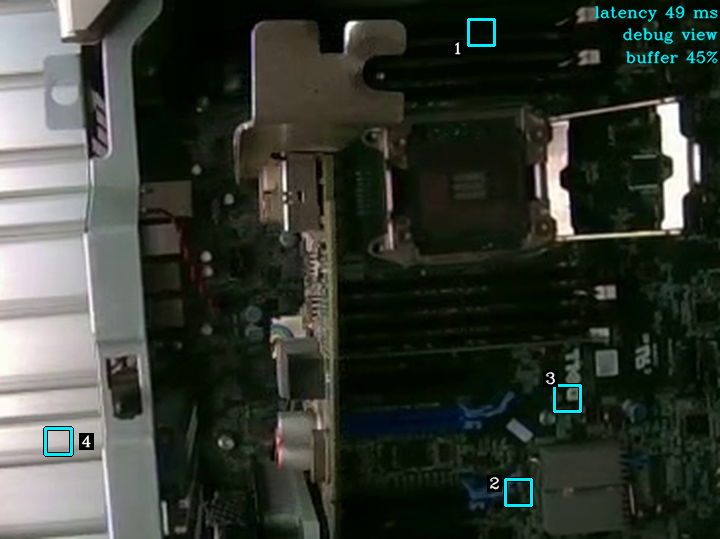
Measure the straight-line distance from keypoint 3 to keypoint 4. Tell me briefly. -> Somewhere around 266 millimetres.
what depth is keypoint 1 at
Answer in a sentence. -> It's 400 millimetres away.
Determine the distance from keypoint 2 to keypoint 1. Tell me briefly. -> Best guess: 235 millimetres.
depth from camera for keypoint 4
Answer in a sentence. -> Its depth is about 387 millimetres.
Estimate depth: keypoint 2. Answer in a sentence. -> I'd say 408 millimetres.
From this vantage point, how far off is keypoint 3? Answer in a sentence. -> It's 411 millimetres away.
